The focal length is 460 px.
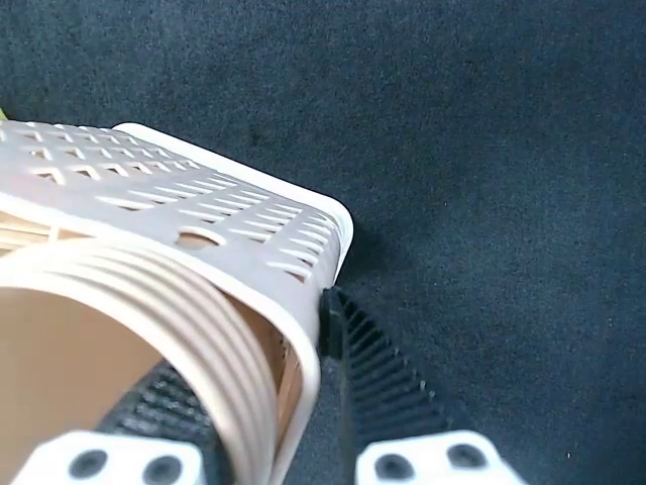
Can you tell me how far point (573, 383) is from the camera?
237 mm

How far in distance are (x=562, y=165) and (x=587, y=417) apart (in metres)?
0.137

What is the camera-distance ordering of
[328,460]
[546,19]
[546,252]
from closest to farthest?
[546,19]
[546,252]
[328,460]

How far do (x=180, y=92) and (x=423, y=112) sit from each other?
4.58 inches

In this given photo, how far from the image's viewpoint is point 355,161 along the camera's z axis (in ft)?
0.720

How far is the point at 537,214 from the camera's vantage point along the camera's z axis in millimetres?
215

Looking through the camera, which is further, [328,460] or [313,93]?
[328,460]

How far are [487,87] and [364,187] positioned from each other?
0.227ft

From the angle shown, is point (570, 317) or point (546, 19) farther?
point (570, 317)

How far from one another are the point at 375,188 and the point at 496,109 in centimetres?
6.3

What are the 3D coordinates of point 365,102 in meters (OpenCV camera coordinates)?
(0.022, -0.060, 0.211)

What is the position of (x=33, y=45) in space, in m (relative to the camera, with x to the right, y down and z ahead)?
(-0.141, -0.093, 0.228)

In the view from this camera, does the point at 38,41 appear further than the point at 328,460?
No

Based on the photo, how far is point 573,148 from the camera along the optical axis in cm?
20.4

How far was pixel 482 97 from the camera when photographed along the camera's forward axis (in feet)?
0.667

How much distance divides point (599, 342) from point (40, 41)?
315 mm

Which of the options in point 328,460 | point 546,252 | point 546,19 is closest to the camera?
point 546,19

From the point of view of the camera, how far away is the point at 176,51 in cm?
21.7

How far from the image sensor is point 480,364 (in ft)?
0.793

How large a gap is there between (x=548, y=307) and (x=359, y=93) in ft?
0.458

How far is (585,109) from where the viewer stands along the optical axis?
0.652 ft

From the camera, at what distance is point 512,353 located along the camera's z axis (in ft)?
0.779

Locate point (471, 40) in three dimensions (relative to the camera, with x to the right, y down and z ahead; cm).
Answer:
(6.6, -8.2, 19.7)
